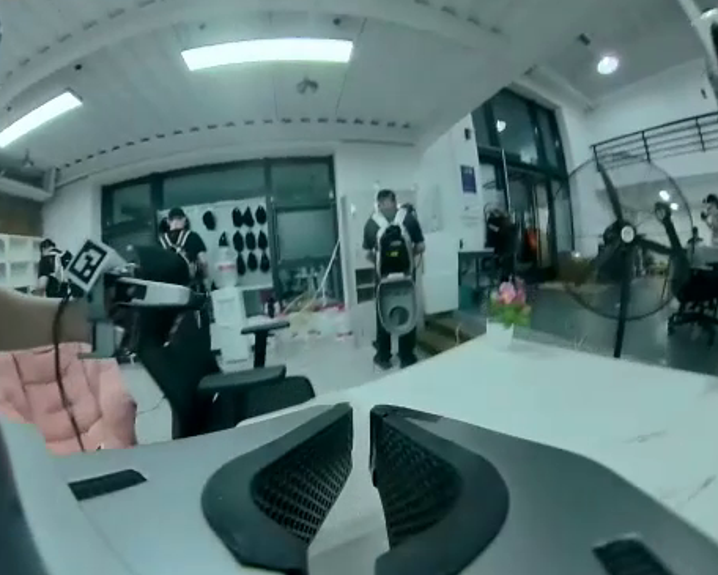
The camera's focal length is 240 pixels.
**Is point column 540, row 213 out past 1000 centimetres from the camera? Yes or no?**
No

